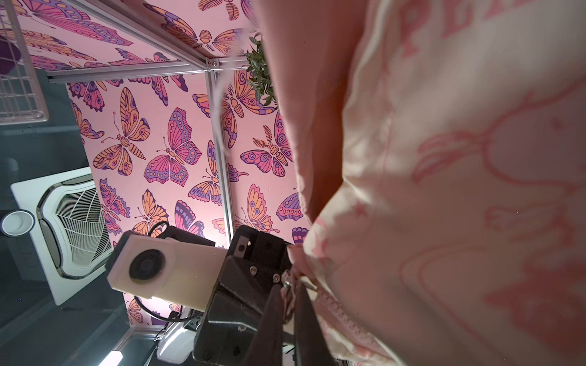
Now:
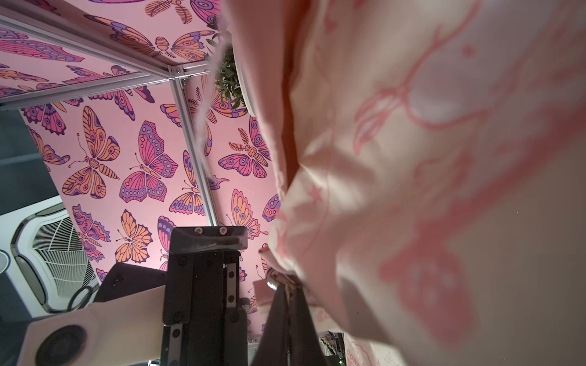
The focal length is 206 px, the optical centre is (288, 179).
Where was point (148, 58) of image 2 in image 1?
[189, 49]
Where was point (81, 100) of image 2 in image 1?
[121, 81]
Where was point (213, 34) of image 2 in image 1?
[255, 32]
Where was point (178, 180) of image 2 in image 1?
[200, 168]
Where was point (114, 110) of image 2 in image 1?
[149, 94]
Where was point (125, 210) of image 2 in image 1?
[147, 190]
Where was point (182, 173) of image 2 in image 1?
[205, 162]
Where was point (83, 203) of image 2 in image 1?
[109, 178]
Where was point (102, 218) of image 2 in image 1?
[125, 194]
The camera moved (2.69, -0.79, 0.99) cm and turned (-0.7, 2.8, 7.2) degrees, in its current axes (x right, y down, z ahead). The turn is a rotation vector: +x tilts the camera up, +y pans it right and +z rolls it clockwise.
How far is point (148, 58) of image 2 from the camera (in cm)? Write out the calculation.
Same point in image 1: (189, 49)
Lens distortion: small, but non-square pixels can throw off triangulation
Depth ≈ 51.2 cm
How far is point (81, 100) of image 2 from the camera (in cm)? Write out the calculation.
Same point in image 1: (121, 81)
Lens distortion: small, but non-square pixels can throw off triangulation
Depth ≈ 66.6 cm
